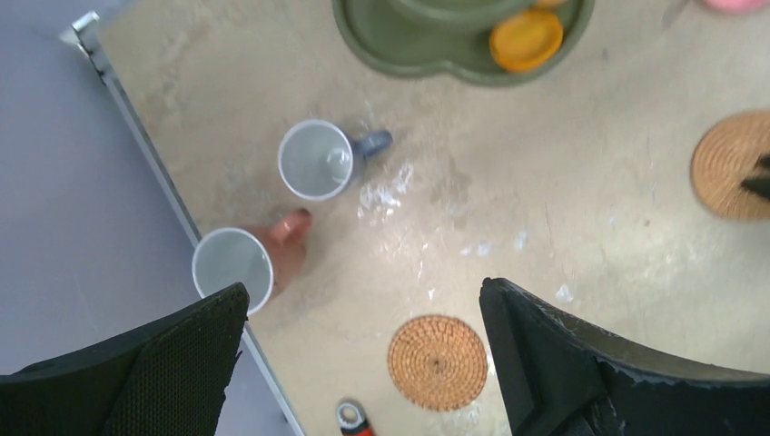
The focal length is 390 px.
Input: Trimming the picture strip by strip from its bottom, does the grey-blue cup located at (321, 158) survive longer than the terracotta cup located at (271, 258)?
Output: yes
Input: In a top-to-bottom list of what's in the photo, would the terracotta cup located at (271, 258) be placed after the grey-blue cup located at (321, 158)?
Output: yes
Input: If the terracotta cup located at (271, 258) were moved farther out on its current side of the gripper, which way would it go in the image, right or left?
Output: left
